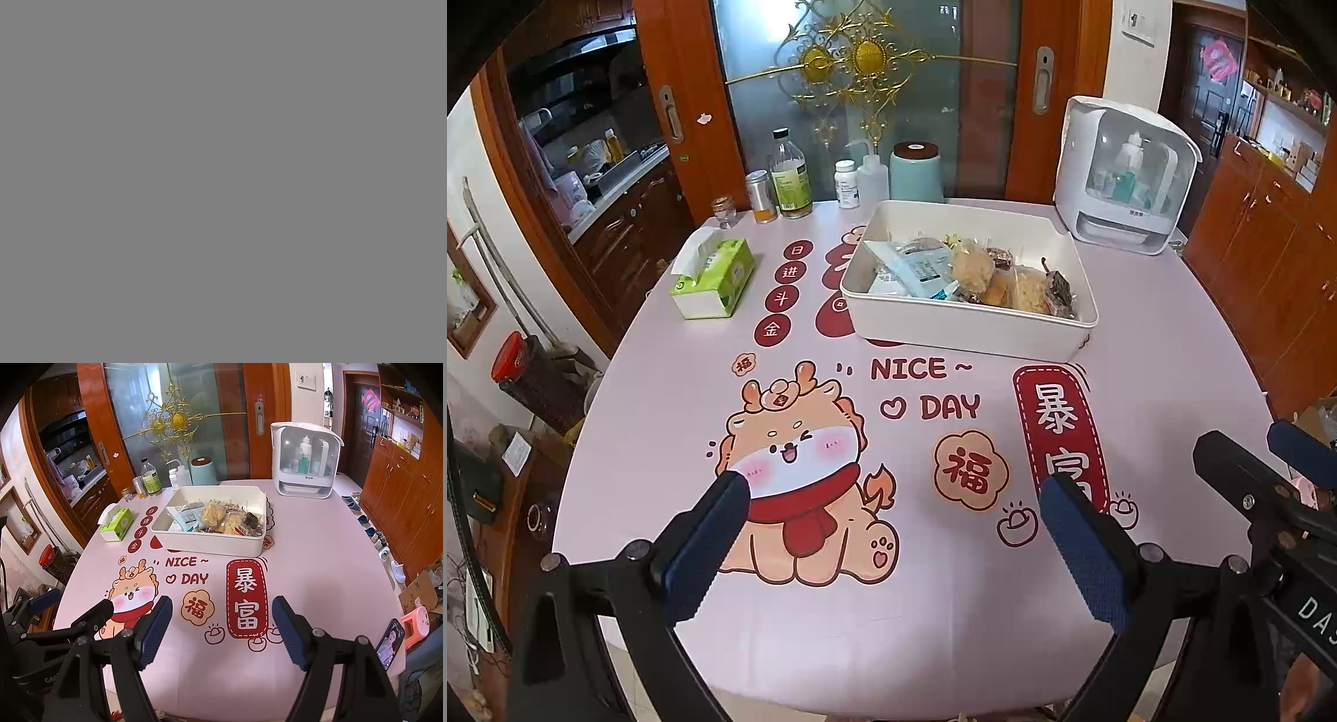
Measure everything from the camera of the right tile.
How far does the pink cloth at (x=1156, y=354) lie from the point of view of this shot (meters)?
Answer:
0.452 m.
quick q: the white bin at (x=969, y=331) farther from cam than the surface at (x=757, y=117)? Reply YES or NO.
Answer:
NO.
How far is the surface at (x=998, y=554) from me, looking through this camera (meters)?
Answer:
0.304 m.
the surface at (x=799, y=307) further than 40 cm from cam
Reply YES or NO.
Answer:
YES.
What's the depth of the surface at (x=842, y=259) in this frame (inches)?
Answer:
23.7 in.
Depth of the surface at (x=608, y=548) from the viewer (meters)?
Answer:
0.293 m.
